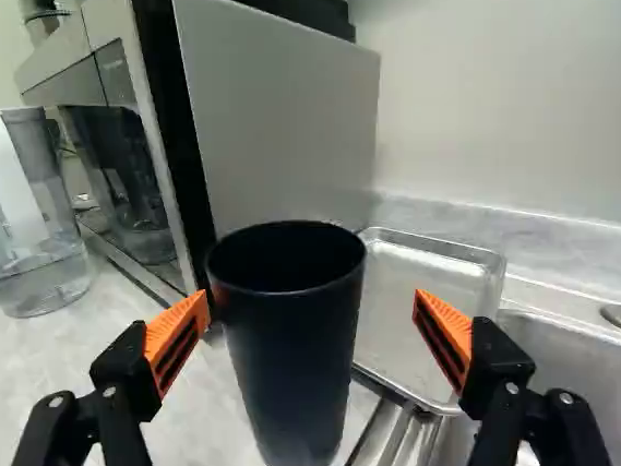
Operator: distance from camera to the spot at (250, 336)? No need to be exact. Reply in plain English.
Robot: Around 124 millimetres.
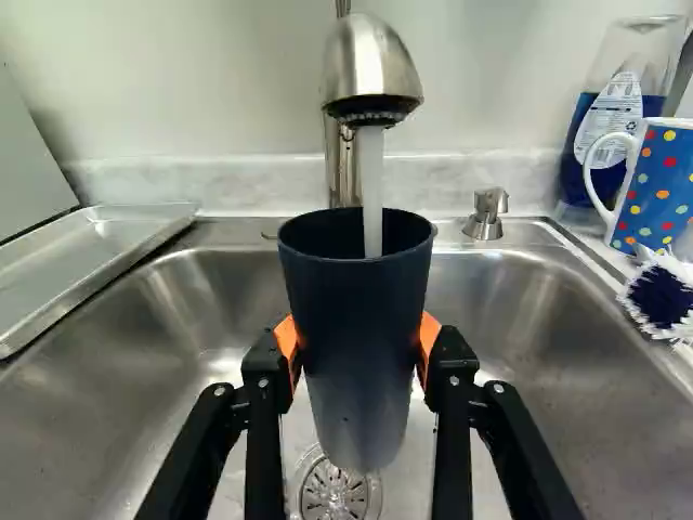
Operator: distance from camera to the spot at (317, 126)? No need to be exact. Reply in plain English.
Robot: Around 408 millimetres.
